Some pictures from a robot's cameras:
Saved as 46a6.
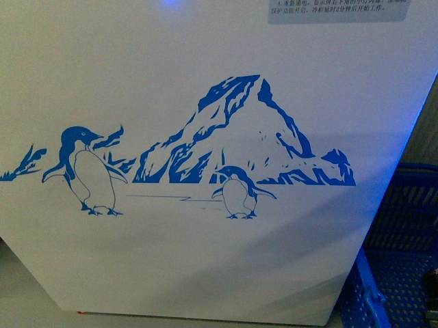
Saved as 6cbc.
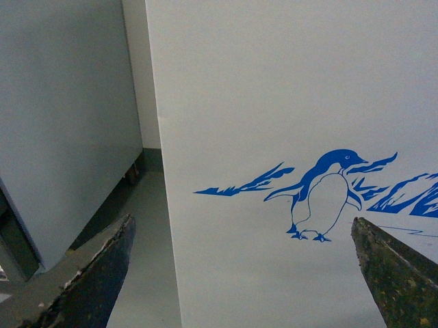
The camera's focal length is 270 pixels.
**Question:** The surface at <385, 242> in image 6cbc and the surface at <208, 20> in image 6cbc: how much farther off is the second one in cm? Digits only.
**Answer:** 15

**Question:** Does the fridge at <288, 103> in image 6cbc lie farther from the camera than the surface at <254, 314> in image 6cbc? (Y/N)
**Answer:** N.

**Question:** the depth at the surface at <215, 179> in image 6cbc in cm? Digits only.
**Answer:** 32

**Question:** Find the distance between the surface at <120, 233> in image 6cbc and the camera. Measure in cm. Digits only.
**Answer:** 9

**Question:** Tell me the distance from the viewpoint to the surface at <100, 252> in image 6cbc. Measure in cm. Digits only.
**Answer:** 8

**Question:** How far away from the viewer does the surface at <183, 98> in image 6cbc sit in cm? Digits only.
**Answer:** 27

